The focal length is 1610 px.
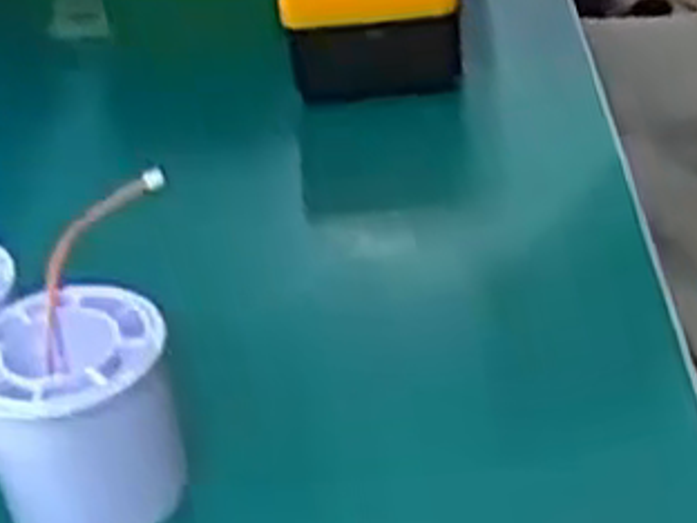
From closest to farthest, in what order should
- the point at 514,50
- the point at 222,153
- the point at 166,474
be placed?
the point at 166,474 → the point at 514,50 → the point at 222,153

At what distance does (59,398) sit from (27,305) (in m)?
0.04

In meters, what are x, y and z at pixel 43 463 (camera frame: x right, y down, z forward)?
(-0.080, 0.053, 0.432)

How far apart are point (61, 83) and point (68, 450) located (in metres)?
0.34

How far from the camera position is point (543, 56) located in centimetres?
61.6

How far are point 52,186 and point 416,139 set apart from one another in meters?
0.21

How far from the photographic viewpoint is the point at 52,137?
75.1 centimetres

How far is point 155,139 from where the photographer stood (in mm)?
719

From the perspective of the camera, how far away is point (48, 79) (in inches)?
29.35

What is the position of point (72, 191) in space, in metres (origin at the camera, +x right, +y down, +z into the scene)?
(-0.126, -0.032, 0.749)

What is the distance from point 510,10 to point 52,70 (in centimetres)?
23.0

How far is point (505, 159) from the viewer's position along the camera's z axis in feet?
2.04

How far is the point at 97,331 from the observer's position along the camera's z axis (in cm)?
44.8

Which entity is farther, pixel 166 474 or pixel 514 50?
pixel 514 50

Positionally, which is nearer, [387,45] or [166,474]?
[166,474]

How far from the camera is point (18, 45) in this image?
29.29 inches

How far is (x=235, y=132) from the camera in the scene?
68.6 centimetres

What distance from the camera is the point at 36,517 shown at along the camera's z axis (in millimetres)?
442

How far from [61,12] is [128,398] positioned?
13.54 inches

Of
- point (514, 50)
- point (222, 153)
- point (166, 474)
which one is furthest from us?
point (222, 153)

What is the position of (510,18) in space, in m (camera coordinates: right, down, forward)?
(0.063, -0.095, 0.625)
